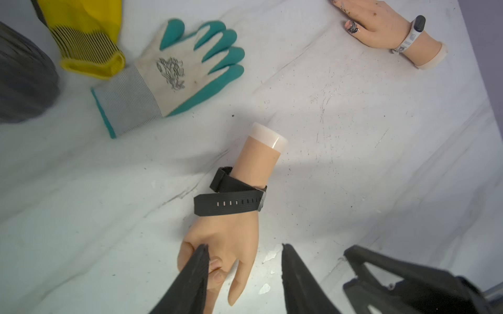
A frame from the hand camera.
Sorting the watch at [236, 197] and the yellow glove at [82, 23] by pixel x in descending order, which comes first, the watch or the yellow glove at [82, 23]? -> The watch.
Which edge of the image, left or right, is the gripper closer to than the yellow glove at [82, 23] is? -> Right.
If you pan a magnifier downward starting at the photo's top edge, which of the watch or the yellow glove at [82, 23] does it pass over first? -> The yellow glove.
